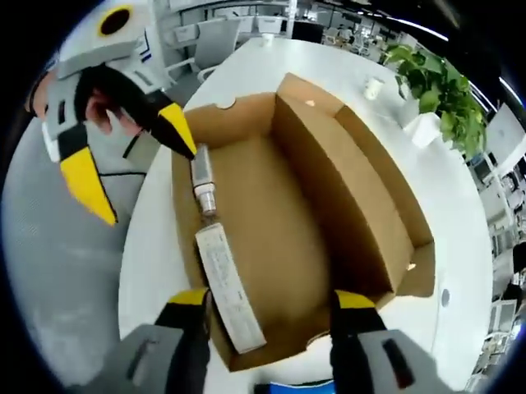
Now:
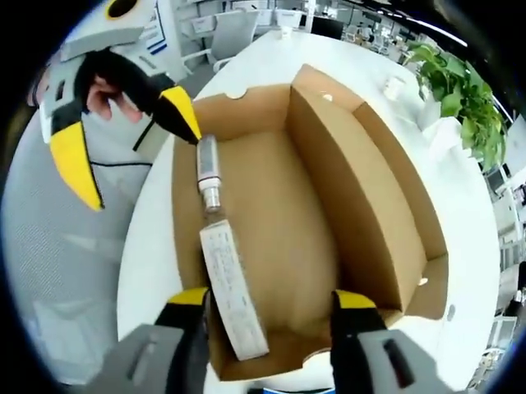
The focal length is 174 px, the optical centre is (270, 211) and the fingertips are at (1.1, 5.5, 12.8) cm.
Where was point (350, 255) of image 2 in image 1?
[339, 248]
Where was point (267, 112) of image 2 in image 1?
[254, 120]
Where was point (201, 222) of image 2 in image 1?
[199, 225]
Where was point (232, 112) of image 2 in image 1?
[221, 122]
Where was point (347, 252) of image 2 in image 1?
[336, 245]
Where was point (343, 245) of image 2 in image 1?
[332, 240]
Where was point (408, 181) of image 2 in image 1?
[390, 177]
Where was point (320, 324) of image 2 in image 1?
[315, 314]
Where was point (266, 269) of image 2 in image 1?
[260, 266]
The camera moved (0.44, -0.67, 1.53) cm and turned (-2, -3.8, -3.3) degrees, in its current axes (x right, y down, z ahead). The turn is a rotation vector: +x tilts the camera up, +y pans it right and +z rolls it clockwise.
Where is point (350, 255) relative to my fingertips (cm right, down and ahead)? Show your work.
Same point in image 1: (339, 248)
Lens distortion: small
With the camera's turn undone = (339, 248) rotated by (2, 3.8, 3.3) degrees = (350, 247)
Shift in y = 247 - 255 = -8 px, too small to triangulate
Depth ≈ 17.2 cm
Right of the camera ≈ 8.7 cm
Down from the camera ≈ 4.9 cm
From the fingertips = (right, down, depth) - fingertips = (8.7, 4.9, 17.2) - (1.1, 5.5, 12.8) = (7.6, -0.6, 4.4) cm
Between the fingers? no
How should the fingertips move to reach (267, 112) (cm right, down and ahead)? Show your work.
Same point in image 1: (254, 120)
Lens distortion: too large to triangulate
Depth ≈ 22.5 cm
Right of the camera ≈ -0.5 cm
Down from the camera ≈ -14.5 cm
From the fingertips = (right, down, depth) - fingertips = (-0.5, -14.5, 22.5) - (1.1, 5.5, 12.8) = (-1.6, -20.0, 9.7) cm
Between the fingers? no
